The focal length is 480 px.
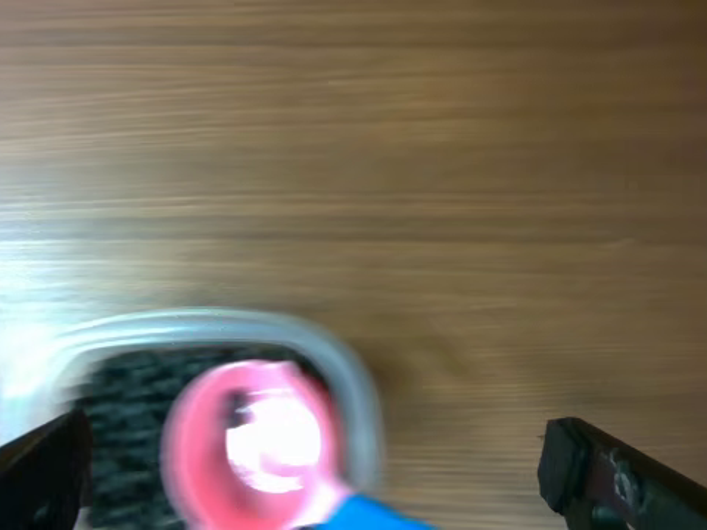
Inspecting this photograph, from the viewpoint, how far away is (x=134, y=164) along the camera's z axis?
11.36 inches

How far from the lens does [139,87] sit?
11.64 inches

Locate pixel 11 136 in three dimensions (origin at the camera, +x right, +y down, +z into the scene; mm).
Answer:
(-222, -84, 294)

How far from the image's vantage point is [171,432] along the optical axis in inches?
8.99

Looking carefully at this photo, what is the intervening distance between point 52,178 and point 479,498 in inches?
12.37

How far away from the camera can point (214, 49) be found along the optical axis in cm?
29.8

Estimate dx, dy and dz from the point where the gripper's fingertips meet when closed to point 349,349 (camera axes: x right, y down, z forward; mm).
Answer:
(4, 13, 174)

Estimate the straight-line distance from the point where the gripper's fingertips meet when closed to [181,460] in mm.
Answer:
143

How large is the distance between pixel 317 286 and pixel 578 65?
20.1cm

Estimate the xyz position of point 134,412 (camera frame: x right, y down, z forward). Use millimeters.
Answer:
(-108, 73, 228)

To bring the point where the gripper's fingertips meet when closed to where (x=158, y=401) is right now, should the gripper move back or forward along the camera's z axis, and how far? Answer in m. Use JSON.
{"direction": "forward", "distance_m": 0.135}

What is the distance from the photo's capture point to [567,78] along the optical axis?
28.7cm

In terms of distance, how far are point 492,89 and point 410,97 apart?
49 mm

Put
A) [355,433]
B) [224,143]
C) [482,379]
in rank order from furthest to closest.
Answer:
1. [224,143]
2. [482,379]
3. [355,433]

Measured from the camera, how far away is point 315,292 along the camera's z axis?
10.78 inches

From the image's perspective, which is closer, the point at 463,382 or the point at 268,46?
the point at 463,382

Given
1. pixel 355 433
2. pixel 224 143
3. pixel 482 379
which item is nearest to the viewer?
pixel 355 433

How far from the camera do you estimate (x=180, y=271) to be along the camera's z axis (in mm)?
278

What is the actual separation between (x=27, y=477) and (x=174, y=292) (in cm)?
21.4

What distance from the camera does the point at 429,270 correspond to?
0.898 ft

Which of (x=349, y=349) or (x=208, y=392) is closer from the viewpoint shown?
(x=208, y=392)

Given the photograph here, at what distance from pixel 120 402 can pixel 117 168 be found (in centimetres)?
14.6

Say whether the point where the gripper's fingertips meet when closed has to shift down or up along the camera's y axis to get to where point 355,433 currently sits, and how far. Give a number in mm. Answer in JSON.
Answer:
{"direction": "down", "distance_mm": 40}

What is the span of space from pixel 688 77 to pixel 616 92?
1.61 inches

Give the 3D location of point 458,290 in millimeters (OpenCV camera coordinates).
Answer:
(58, 14, 272)

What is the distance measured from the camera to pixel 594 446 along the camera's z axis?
0.08 meters
